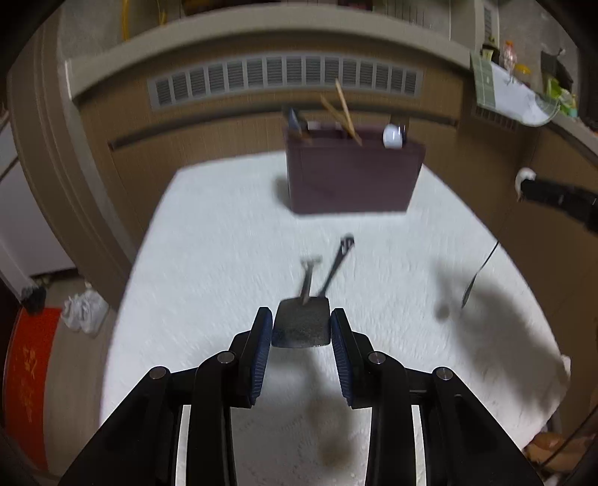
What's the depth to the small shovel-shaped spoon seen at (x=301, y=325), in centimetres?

13

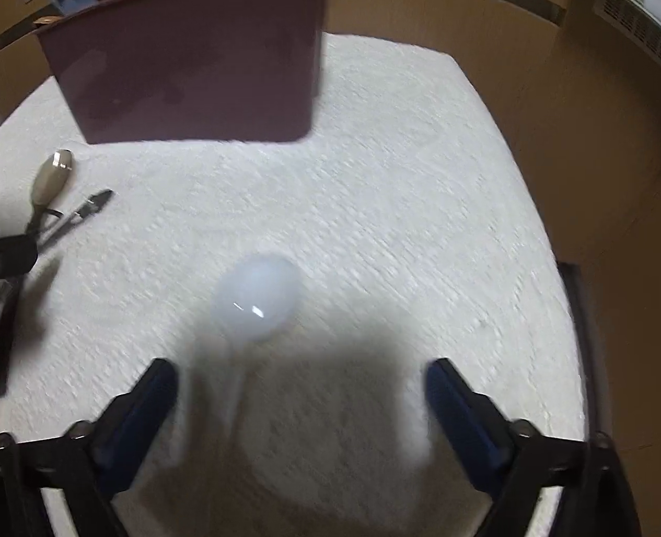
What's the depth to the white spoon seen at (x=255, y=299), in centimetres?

13

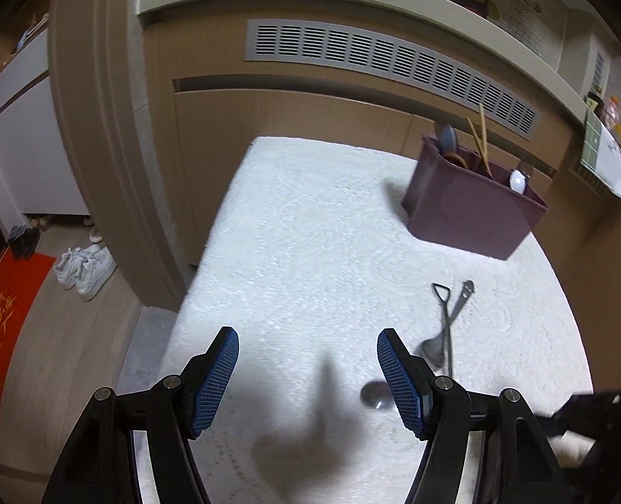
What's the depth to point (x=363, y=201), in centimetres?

32

